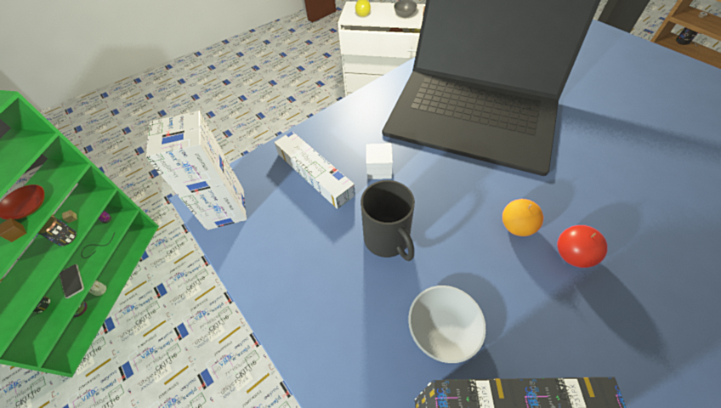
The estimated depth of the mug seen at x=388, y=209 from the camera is 59.8 cm.
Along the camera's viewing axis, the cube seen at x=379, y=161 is 63.8 cm out.
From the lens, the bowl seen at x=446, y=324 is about 51.0 cm away.
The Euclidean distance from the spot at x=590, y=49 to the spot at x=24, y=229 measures 182.4 cm.
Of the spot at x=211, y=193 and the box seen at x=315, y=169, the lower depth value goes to the spot at x=211, y=193.
